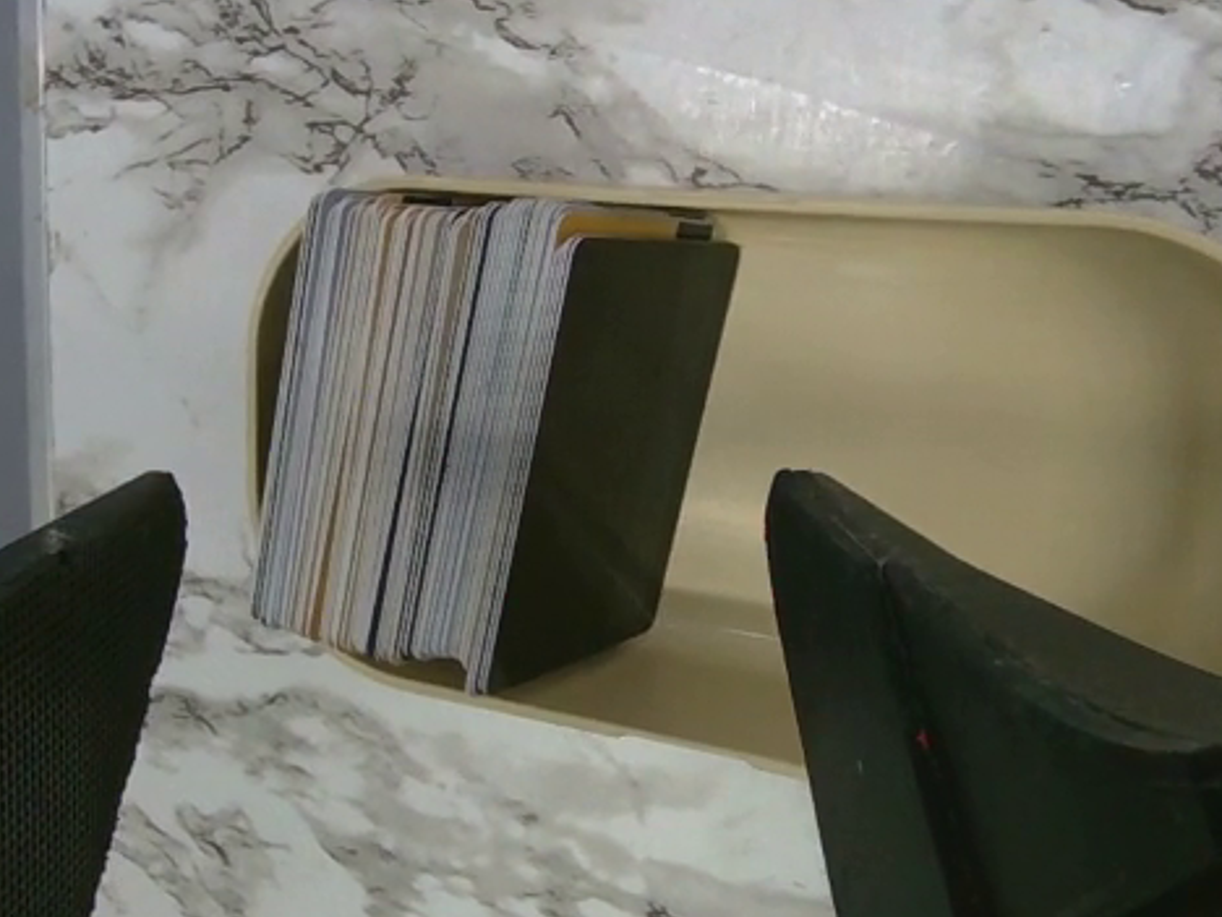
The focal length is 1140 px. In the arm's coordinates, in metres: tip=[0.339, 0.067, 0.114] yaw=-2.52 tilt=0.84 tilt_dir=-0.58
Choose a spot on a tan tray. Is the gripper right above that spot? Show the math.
Tan tray: at (1045, 374)
Spot straight below the gripper: (615, 421)
Error right in the picture ~ 0.074 m
Error up in the picture ~ 0.007 m
Picture right, in the arm's axes = (cos(yaw), sin(yaw)) = (cos(-2.52), sin(-2.52)) = (-0.813, -0.582)
Picture up, in the arm's axes = (-sin(yaw), cos(yaw)) = (0.582, -0.813)
Move = error right * picture right + error up * picture up = 0.074 * (-0.813, -0.582) + 0.007 * (0.582, -0.813) = (-0.056, -0.049) m
Goal = tip + move = (0.339, 0.067) + (-0.056, -0.049) = (0.283, 0.018) m
Distance to move = sqrt((-0.056)**2 + (-0.049)**2) = 0.074 m
Lined up (within 0.02 m)? 0.074 >= 0.02, so no
